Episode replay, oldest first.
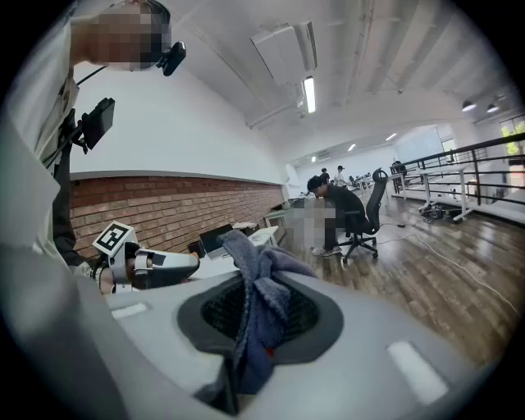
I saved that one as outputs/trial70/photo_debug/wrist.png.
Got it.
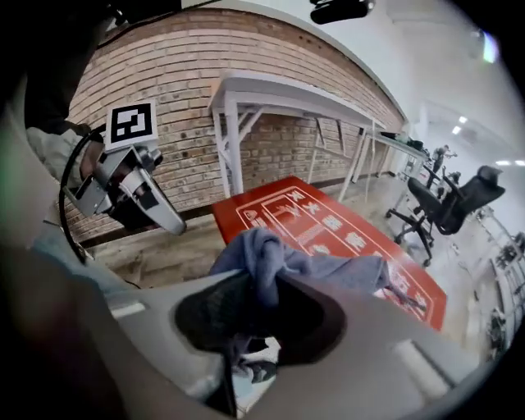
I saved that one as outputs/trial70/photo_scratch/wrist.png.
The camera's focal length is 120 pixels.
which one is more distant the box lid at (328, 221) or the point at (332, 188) the point at (332, 188)
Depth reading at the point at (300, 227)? 16 cm
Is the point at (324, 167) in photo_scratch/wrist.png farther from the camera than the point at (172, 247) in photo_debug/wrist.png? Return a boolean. true
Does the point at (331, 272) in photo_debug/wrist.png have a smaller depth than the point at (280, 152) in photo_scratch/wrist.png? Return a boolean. false
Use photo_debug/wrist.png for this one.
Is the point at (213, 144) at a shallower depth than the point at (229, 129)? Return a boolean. true
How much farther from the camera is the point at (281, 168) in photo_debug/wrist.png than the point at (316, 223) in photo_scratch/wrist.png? 397 cm
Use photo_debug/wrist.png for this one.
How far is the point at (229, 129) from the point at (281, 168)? 263 cm
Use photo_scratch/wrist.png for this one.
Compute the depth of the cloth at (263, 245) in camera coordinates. 10 cm
